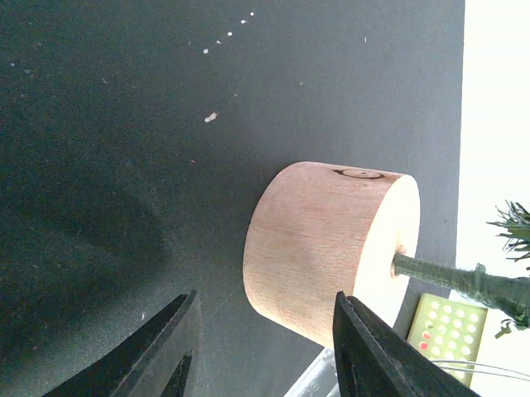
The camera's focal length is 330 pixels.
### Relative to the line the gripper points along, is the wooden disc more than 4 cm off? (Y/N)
N

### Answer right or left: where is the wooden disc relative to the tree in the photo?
left

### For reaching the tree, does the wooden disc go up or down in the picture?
down

